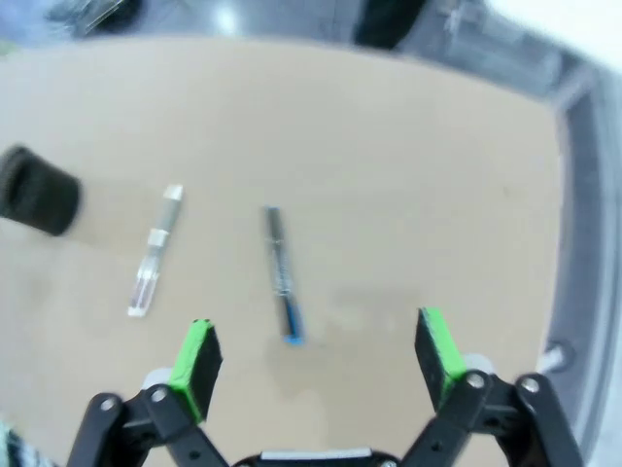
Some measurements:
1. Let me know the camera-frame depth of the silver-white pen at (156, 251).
That's 34.0 centimeters.
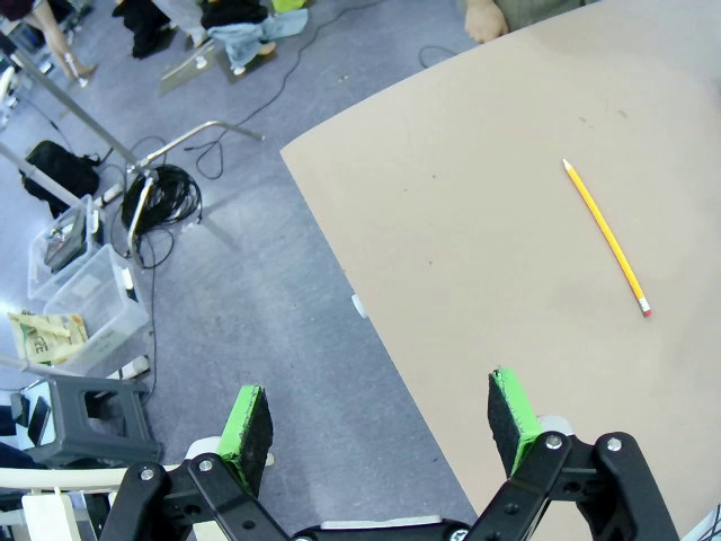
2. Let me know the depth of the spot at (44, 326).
That's 135.0 centimeters.
